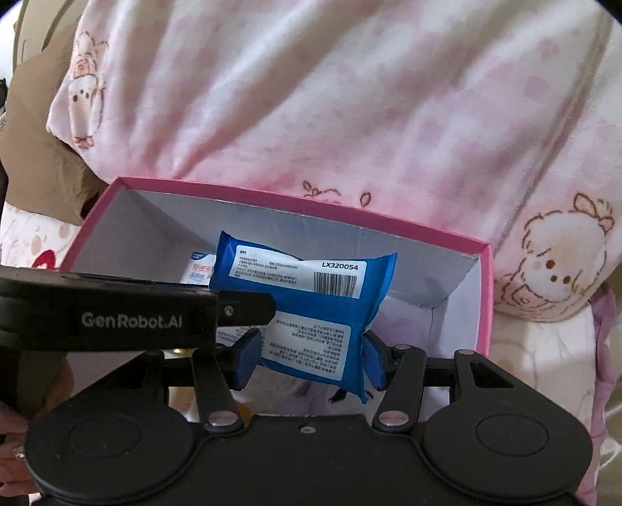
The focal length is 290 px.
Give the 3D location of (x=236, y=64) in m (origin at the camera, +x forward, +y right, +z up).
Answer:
(0.145, -0.044, 0.127)

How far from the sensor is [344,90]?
0.471ft

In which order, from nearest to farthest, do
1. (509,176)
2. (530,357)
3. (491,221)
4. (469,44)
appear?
(469,44)
(509,176)
(491,221)
(530,357)

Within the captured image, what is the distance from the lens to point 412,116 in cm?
14.0

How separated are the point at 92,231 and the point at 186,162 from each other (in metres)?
0.094

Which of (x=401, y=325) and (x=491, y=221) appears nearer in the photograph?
(x=491, y=221)

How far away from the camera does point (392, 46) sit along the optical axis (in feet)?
0.380

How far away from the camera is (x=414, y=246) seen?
14.6 centimetres

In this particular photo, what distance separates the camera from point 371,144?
161 mm

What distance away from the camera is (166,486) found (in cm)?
3.4

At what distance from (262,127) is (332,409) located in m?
0.190

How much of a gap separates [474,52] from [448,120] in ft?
0.148

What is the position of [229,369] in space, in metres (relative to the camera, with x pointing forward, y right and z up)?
(0.087, -0.025, -0.033)

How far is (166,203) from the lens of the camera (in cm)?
19.8

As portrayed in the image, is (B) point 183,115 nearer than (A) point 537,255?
No

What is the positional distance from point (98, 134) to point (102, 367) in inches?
8.02

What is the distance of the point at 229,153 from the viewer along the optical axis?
196 millimetres

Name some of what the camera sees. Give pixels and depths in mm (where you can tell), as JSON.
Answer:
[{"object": "large pink-and-white pillow", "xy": [350, 109], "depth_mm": 150}, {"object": "brown cushion", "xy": [31, 129]}]
